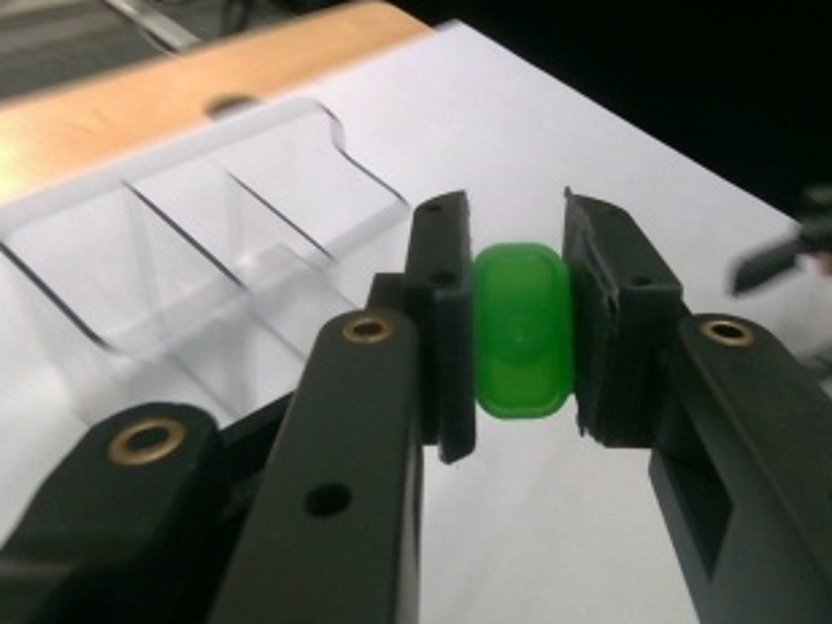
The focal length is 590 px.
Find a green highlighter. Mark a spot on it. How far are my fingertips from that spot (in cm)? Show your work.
Where the fingertips would meet: pixel (501, 274), depth: about 10.8 cm
Green highlighter: pixel (525, 360), depth: about 10.0 cm
Ahead = object depth - fingertip depth = 10.0 - 10.8 = -0.8 cm
Right of the fingertips: about 0.4 cm
Down from the fingertips: about 1.5 cm
Distance = sqrt(ahead^2 + right^2 + down^2) = sqrt((-0.8)^2 + 0.4^2 + 1.5^2) = 1.7 cm
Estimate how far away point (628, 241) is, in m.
0.10
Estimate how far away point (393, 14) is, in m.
0.58
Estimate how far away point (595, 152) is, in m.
0.48
